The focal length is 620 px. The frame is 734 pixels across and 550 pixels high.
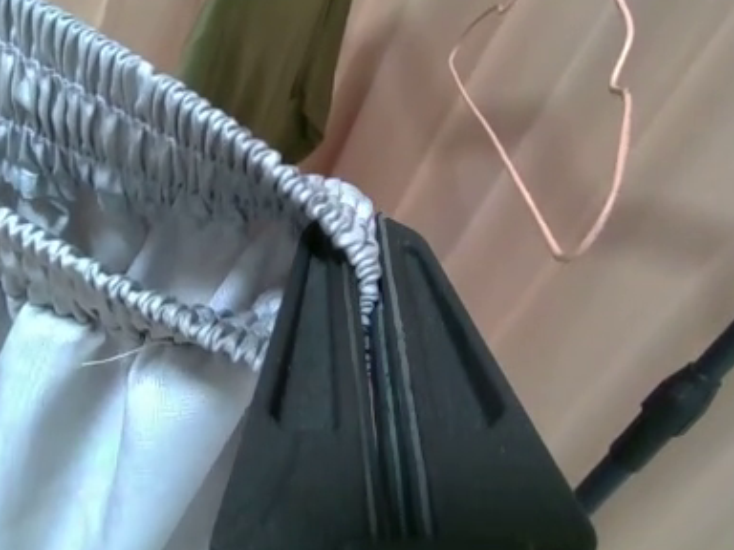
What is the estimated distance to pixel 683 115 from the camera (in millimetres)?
682

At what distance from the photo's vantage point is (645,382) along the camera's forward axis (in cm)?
79.7

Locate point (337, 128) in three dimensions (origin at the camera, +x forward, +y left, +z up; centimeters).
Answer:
(79.8, 3.8, 18.9)

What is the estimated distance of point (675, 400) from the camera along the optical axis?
0.466 metres

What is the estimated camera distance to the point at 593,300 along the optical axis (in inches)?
30.60

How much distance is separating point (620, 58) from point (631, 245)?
21.4 cm

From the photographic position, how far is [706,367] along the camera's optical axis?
455 mm

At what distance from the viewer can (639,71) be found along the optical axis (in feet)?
2.226

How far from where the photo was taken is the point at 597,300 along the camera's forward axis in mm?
776

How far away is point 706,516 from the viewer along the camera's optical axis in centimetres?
85.3

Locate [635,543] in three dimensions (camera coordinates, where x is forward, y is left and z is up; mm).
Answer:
(898, -374, -376)

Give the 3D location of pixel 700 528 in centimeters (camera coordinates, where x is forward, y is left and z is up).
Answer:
(86.3, -44.4, -33.8)

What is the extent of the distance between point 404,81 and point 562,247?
10.87 inches

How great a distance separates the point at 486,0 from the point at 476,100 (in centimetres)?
10.8

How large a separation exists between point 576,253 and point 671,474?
0.336m

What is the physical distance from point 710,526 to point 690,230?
417 mm

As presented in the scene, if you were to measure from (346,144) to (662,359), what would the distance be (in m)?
0.471

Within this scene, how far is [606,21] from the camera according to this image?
0.668m
